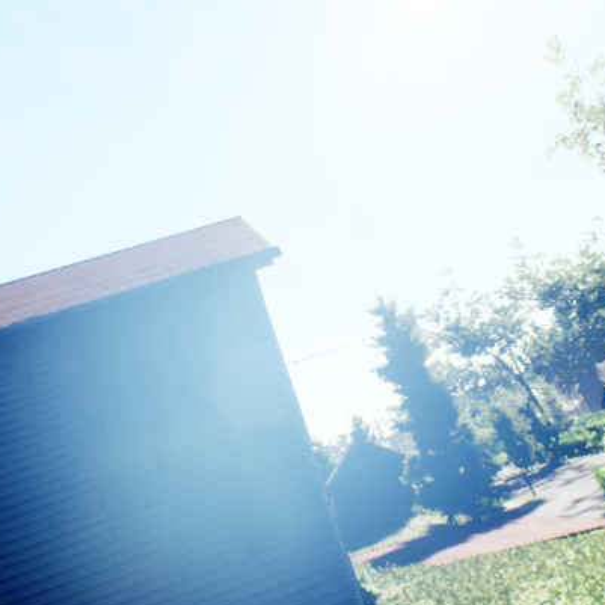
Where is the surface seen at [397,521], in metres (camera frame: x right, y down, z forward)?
(5.85, 13.66, 30.31)

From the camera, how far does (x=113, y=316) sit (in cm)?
871

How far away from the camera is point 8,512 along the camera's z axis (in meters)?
7.41

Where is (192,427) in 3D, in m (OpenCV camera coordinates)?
(-1.84, 2.08, 7.95)

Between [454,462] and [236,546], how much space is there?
73.0 feet

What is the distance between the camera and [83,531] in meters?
7.32

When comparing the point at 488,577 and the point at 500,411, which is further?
the point at 500,411

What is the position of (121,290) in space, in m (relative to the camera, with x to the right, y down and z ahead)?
(-3.35, -0.21, 8.78)

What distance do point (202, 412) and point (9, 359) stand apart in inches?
142

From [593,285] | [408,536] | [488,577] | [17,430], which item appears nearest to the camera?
[17,430]

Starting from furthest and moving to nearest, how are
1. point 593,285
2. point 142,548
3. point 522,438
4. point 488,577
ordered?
point 593,285
point 522,438
point 488,577
point 142,548

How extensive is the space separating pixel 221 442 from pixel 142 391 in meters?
1.63

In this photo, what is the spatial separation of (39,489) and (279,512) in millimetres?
3821

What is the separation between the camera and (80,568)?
713 cm

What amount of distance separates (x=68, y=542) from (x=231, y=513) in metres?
2.50

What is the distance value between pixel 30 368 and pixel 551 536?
17821mm

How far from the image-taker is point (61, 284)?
11522mm

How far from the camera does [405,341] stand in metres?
31.7

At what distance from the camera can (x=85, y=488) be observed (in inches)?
298

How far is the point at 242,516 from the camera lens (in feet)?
24.4

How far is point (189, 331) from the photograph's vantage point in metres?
8.61

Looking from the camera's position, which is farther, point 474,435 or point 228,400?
point 474,435

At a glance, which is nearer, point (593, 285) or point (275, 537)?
point (275, 537)
